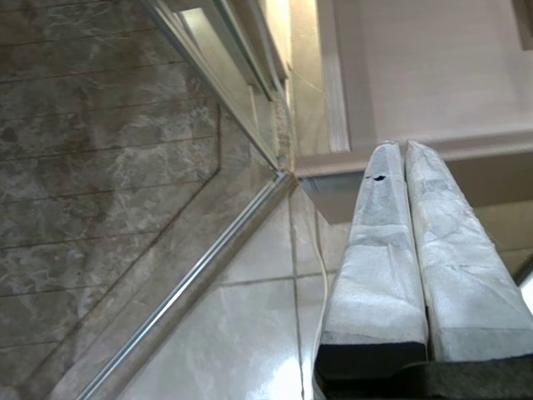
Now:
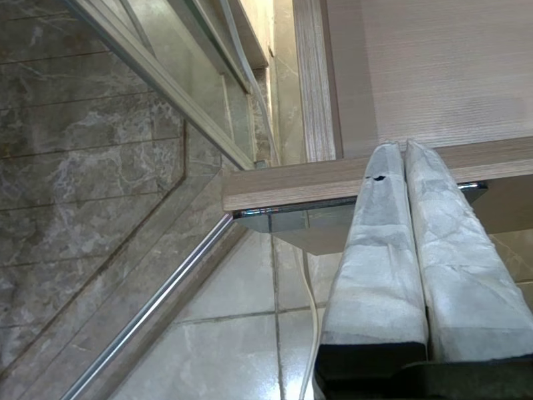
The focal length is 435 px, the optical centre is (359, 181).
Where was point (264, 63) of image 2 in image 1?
[285, 76]
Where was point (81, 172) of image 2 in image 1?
[134, 165]
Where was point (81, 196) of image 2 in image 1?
[135, 184]
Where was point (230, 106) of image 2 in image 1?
[256, 111]
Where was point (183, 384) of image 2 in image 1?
[220, 334]
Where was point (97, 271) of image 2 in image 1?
[150, 244]
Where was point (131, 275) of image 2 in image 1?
[179, 247]
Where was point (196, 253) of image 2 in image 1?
[230, 229]
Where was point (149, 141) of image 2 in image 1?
[190, 139]
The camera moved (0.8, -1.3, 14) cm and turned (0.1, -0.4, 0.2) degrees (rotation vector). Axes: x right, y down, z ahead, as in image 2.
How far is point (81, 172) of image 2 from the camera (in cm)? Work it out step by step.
In image 1: (134, 165)
Lens distortion: small
With the camera's turn undone = (134, 165) rotated by (-0.1, 0.4, -0.2) degrees = (138, 167)
Shift in x = 138 − 81 = 57 px
Pixels from centre = 138 − 359 = -221 px
Depth = (focal length × move right − pixels from centre × move ahead) / shift = (435 × 0.8 − (-221) × 14) / 57 = (348 − (-3094)) / 57 = 3442 / 57 = 60.4 cm
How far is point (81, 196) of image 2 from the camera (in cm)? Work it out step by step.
In image 1: (135, 184)
Lens distortion: small
With the camera's turn undone = (135, 184) rotated by (-0.1, 0.4, -0.2) degrees = (139, 186)
Shift in x = 139 − 81 = 58 px
Pixels from centre = 139 − 359 = -220 px
Depth = (focal length × move right − pixels from centre × move ahead) / shift = (435 × 0.8 − (-220) × 14) / 58 = (348 − (-3080)) / 58 = 3428 / 58 = 59.1 cm
